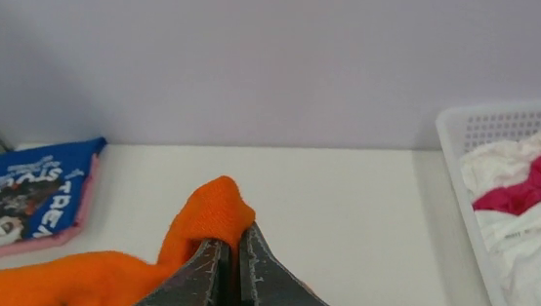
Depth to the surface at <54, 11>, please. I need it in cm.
66.2 centimetres
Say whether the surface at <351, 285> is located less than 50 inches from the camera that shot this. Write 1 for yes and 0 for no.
1
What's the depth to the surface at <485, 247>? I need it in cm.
48.3 centimetres
